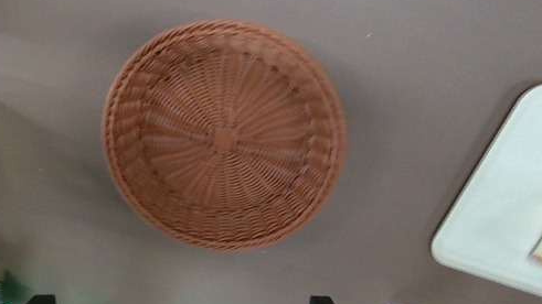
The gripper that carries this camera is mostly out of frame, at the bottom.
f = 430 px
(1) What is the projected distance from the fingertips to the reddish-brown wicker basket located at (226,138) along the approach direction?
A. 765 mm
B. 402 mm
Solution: B
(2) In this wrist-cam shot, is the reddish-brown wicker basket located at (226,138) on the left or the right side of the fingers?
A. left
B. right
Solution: B
